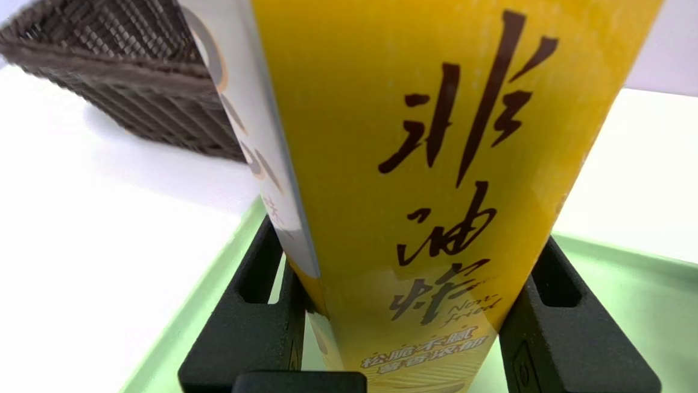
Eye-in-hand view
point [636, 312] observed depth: 18.8 cm
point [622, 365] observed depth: 6.4 cm
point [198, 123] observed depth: 26.0 cm
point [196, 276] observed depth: 24.2 cm
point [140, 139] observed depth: 34.3 cm
